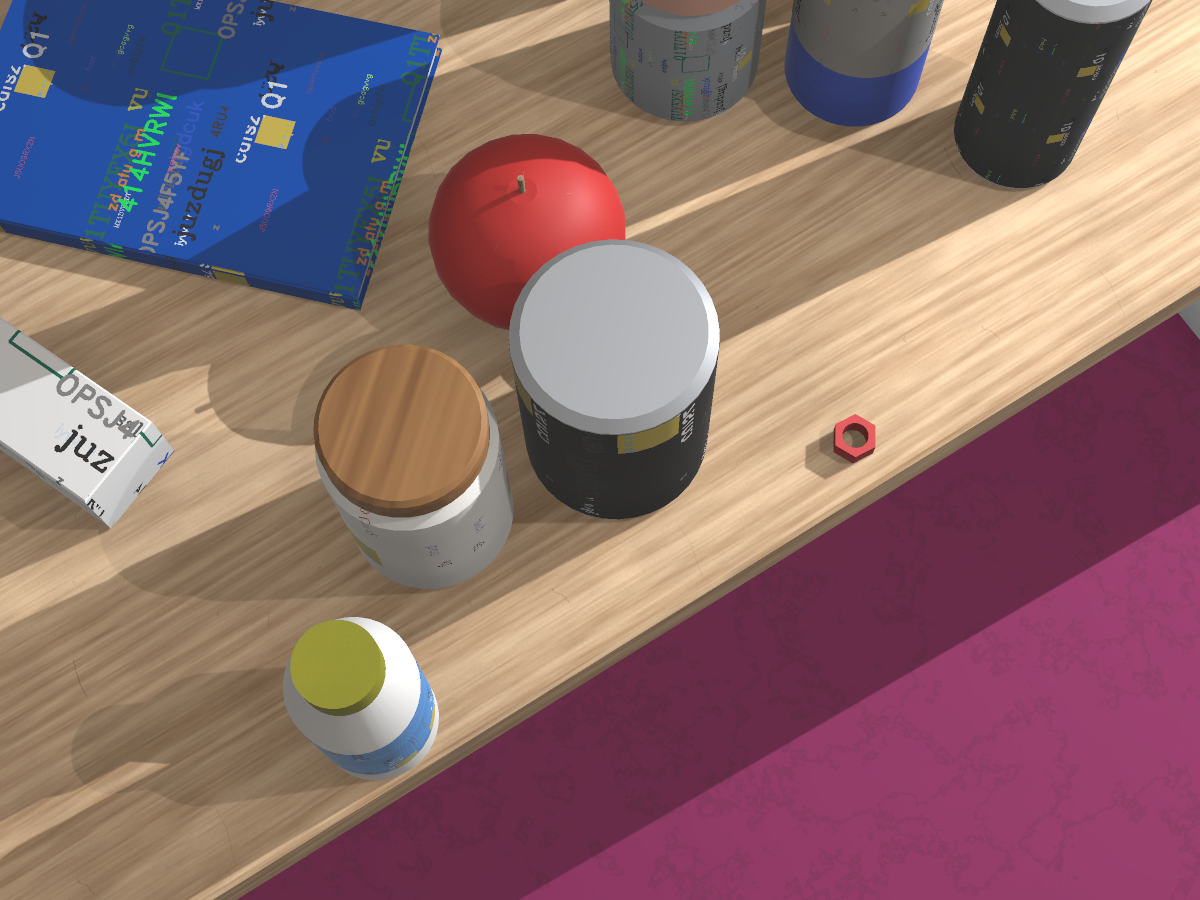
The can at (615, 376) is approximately 7.0 cm in width.
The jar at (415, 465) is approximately 6.3 cm in width.
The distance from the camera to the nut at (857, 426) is 69.3 cm.
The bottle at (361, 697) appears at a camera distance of 56.1 cm.
